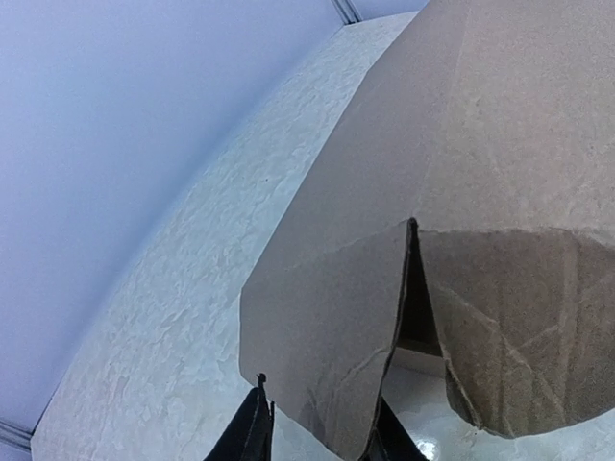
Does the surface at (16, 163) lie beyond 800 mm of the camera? No
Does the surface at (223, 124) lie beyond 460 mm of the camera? Yes
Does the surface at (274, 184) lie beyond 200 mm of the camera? Yes
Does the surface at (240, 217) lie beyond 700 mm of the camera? No
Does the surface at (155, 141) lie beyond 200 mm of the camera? Yes
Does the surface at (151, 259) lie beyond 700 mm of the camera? No
